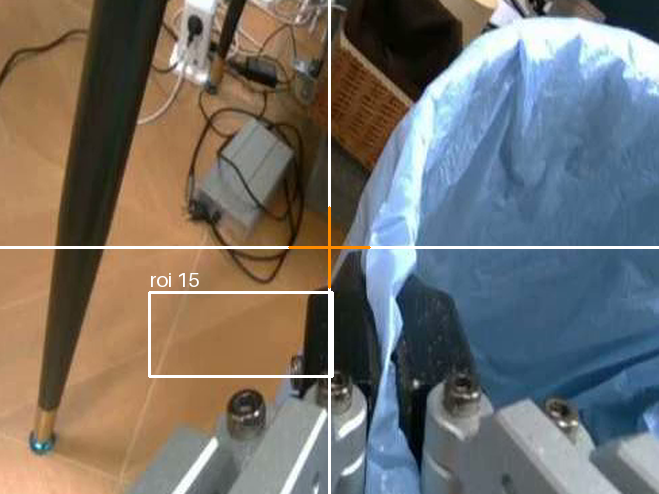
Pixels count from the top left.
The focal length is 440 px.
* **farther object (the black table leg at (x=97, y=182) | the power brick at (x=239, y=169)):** The power brick.
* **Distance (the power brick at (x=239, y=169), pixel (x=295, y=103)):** 364 mm.
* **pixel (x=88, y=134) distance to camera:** 387 mm.
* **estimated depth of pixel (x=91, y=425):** 716 mm.
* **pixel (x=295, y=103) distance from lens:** 1348 mm.
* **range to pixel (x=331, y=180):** 1149 mm.
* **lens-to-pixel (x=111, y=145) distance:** 393 mm.
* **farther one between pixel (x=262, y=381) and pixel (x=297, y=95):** Pixel (x=297, y=95).
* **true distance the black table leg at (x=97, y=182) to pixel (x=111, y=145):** 37 mm.
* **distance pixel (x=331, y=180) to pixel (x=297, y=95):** 324 mm.
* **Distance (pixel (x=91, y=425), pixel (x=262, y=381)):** 308 mm.
